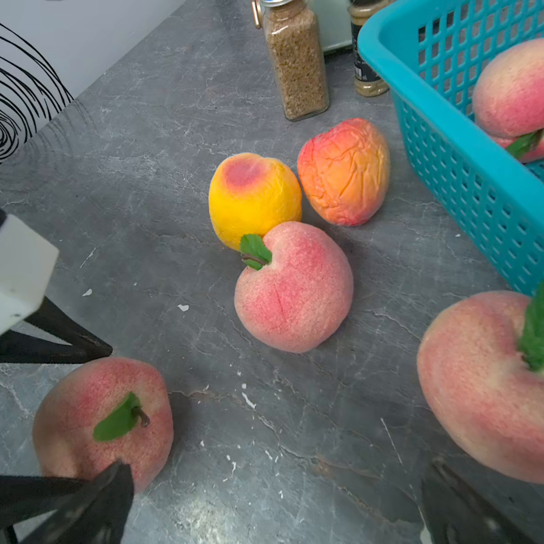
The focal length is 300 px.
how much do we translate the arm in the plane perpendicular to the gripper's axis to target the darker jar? Getting the TCP in line with the darker jar takes 0.095 meters to the right and 0.108 meters up.
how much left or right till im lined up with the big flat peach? Centering the tool tip on the big flat peach calls for a sideways translation of 0.098 meters to the right.
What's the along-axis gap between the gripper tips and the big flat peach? The axial distance from the jaws to the big flat peach is 0.027 meters.
